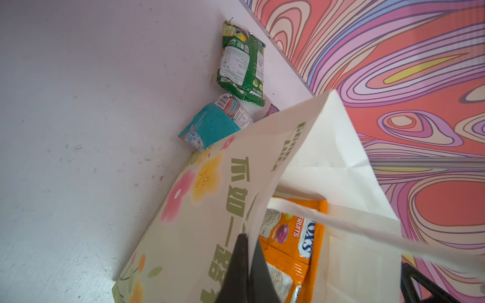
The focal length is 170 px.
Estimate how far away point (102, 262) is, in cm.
22.7
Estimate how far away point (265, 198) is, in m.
0.080
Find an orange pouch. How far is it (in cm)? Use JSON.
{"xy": [290, 235], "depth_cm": 19.8}
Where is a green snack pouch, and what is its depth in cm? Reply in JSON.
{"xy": [240, 72], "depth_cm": 34.2}
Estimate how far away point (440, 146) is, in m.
0.623
